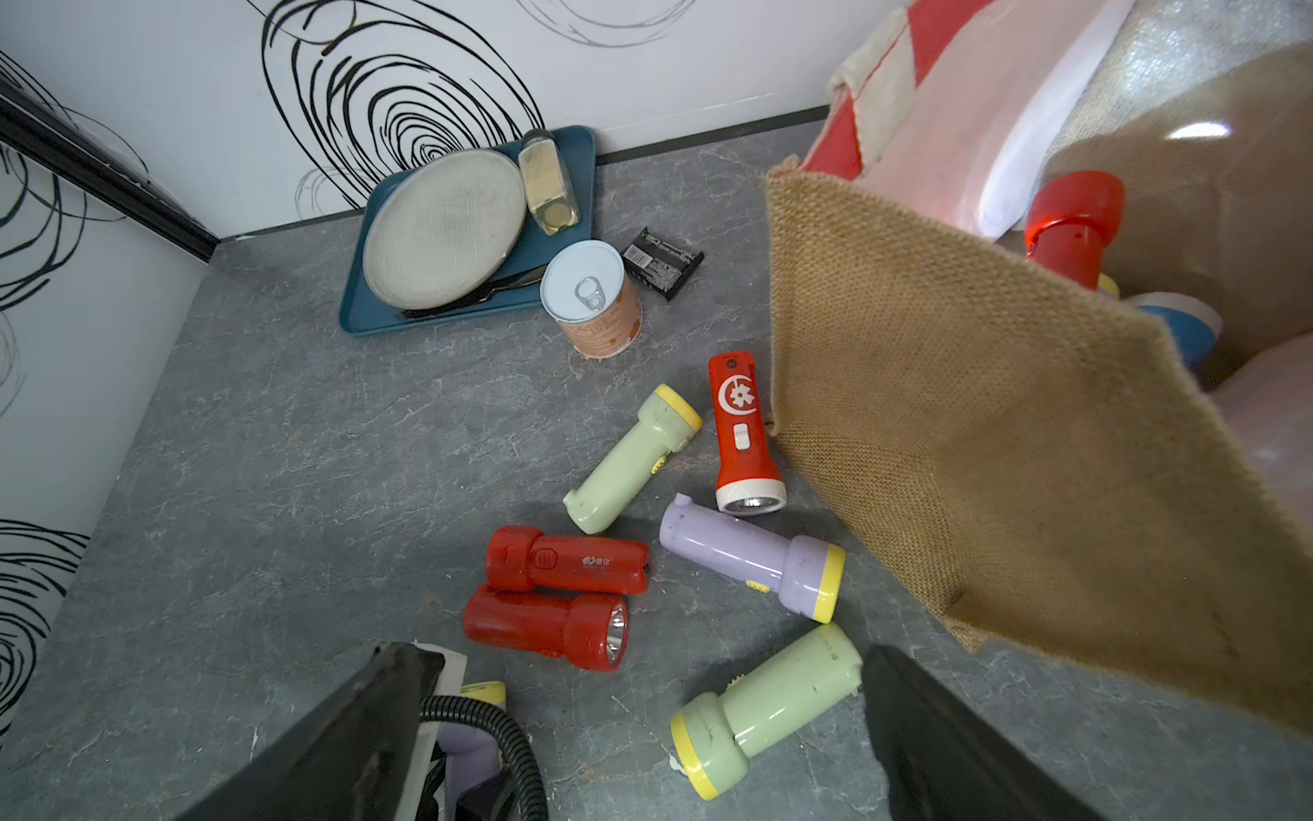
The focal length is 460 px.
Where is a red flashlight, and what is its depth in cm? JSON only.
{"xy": [749, 483], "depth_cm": 30.6}
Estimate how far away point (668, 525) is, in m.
0.324
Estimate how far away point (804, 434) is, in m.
0.325
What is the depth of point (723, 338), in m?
0.400
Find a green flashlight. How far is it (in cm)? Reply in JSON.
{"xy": [722, 728], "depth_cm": 26.9}
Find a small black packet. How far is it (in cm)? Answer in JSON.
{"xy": [658, 261], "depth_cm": 43.1}
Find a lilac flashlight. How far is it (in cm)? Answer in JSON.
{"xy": [795, 568], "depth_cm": 28.6}
